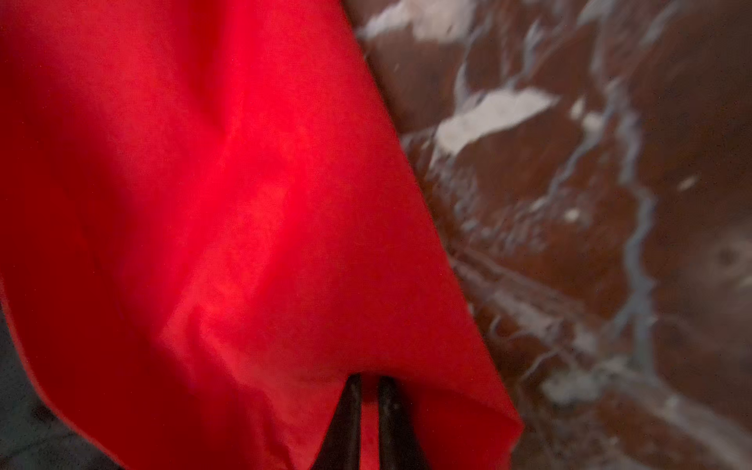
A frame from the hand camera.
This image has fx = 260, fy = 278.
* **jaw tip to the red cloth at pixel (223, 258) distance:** 3 inches
